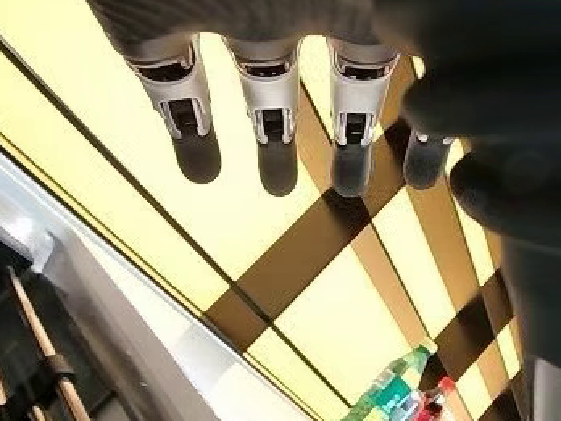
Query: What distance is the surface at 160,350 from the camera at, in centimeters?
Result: 30.2 cm, roughly.
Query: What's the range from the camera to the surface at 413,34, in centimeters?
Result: The surface at 413,34 sits about 6.9 cm away.
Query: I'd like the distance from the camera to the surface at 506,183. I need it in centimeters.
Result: Maybe 6.9 cm.
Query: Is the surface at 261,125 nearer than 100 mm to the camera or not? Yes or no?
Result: no
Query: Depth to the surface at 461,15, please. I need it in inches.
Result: Close to 2.4 in.
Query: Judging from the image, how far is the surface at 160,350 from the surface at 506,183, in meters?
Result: Estimated: 0.270 m.
